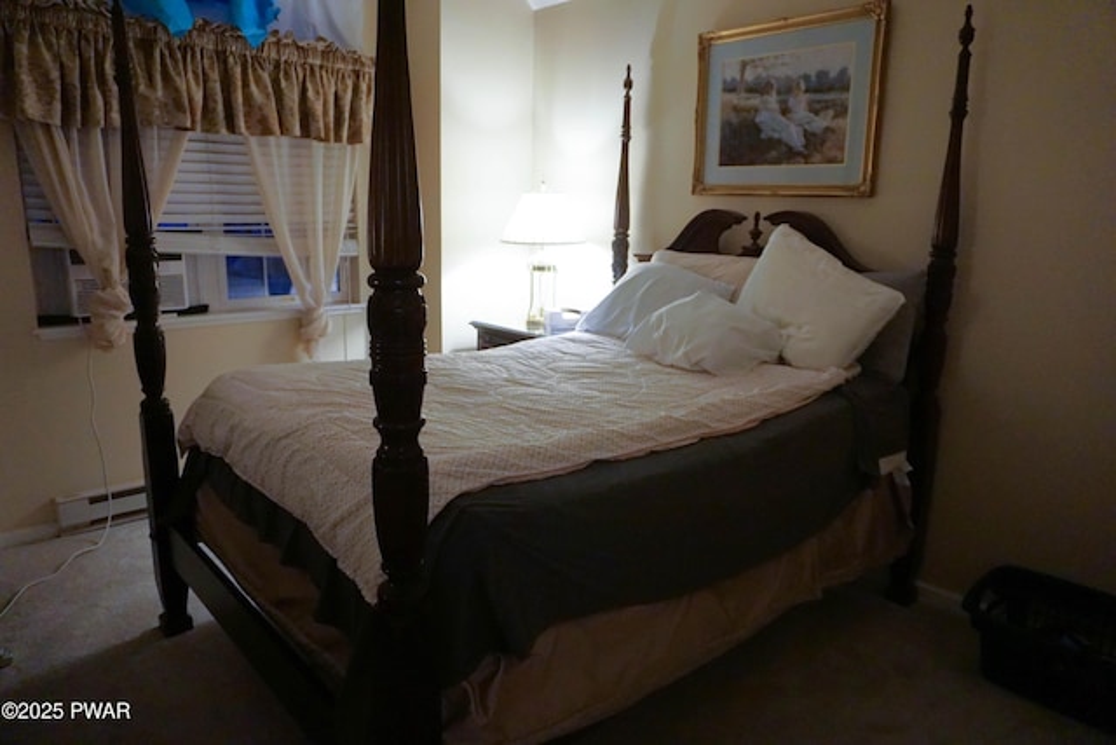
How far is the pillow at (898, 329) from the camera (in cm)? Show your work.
Endpoints: (901, 270), (895, 383)
Actual span: about 38.1 cm
Span in the image = sqrt((901 - 895)^2 + (383 - 270)^2) = 113 px
Focal length: about 720 px
Depth = focal length * actual span / span in the image = 720 * 38.1 / 113 = 242.8 cm
